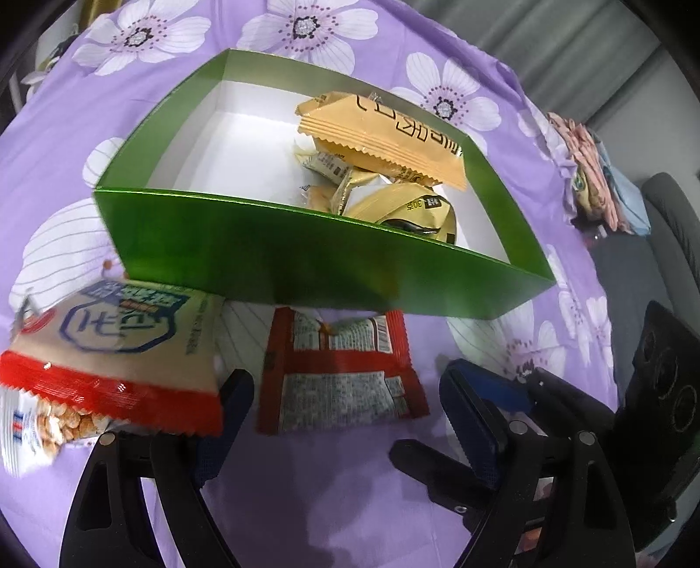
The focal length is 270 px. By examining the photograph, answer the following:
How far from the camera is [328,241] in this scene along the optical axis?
0.095m

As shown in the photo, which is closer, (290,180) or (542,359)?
(290,180)

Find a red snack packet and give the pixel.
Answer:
[341,375]

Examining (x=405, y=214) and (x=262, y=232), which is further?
(x=405, y=214)

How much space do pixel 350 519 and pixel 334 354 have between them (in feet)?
0.281

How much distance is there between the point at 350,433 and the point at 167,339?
96mm

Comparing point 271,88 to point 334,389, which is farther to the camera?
point 271,88

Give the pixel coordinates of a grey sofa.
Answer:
(670,244)

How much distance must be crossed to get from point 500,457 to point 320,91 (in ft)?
0.923

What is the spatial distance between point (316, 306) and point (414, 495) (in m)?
0.122

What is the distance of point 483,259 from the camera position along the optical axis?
0.118m

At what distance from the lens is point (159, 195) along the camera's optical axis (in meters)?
0.062

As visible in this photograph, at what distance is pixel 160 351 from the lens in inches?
2.44

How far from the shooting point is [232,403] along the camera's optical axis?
0.082 meters

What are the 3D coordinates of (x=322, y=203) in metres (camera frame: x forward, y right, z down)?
(0.166, -0.016, -0.061)

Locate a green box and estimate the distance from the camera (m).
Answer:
(305, 257), 0.103 m

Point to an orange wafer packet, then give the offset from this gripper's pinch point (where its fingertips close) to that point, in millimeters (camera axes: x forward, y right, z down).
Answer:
(384, 136), offset (-38, 15, -100)

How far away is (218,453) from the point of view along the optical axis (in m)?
0.068

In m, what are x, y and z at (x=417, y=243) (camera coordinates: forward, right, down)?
(0.102, 0.027, -0.022)

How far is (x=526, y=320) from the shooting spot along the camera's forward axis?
9.78 inches

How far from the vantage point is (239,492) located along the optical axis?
0.088 metres
